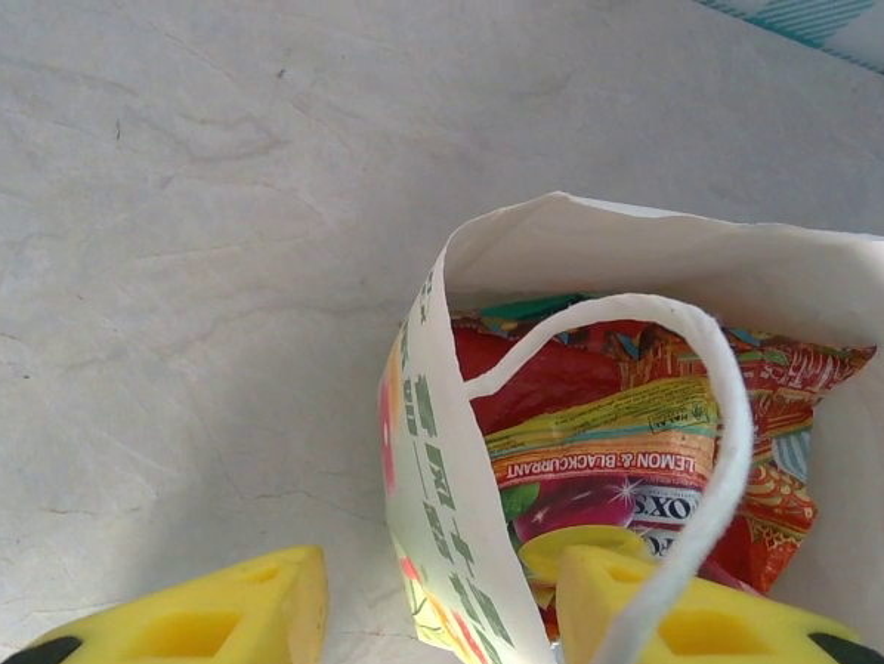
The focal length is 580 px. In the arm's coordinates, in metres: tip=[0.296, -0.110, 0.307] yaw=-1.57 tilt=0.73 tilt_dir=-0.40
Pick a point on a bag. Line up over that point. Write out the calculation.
Bag: pixel (816, 287)
Spot straight below the gripper: (286, 503)
Gap right in the image ≈ 0.154 m
Gap up in the image ≈ 0.079 m
Image right, in the arm's axes = (cos(yaw), sin(yaw)) = (cos(-1.57), sin(-1.57)) = (0.001, -1.000)
Image up, in the arm's axes = (-sin(yaw), cos(yaw)) = (1.000, 0.001)
Move = gap right × image right + gap up × image up = 0.154 × (0.001, -1.000) + 0.079 × (1.000, 0.001) = (0.079, -0.154) m
New position = tip + move = (0.296, -0.110) + (0.079, -0.154) = (0.375, -0.264) m
Length of the move = √(0.079² + (-0.154)²) = 0.173 m
Lined up to begin with (within 0.02 m)? 0.173 ≥ 0.02, so no
